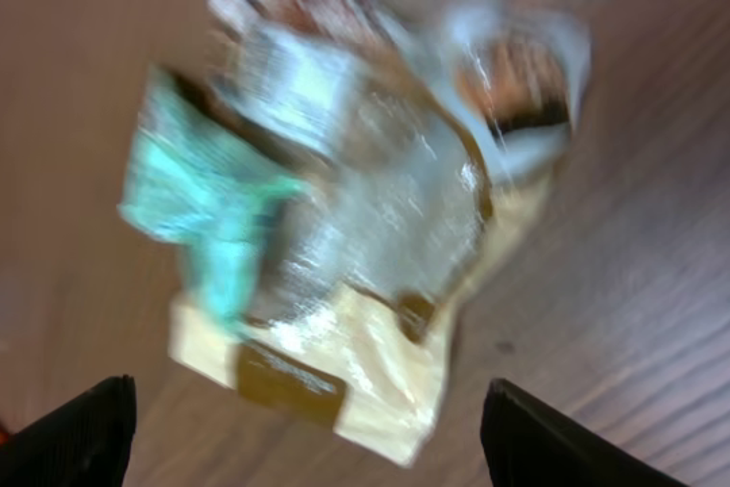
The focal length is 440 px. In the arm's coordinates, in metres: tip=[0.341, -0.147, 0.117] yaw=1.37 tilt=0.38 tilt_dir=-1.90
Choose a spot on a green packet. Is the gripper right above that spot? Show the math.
Green packet: at (207, 190)
Where the gripper would land: (401, 235)
Gap right in the picture ≈ -0.092 m
Gap up in the picture ≈ 0.012 m
Picture right, in the arm's axes = (cos(yaw), sin(yaw)) = (cos(1.37), sin(1.37)) = (0.199, 0.980)
Picture up, in the arm's axes = (-sin(yaw), cos(yaw)) = (-0.980, 0.199)
Move = gap right · picture right + gap up · picture up = -0.092 · (0.199, 0.980) + 0.012 · (-0.980, 0.199) = (-0.030, -0.088) m
New position = tip + move = (0.341, -0.147) + (-0.030, -0.088) = (0.311, -0.235) m
Distance to move = √((-0.030)² + (-0.088)²) = 0.093 m
Lined up (within 0.02 m)? 0.093 ≥ 0.02, so no
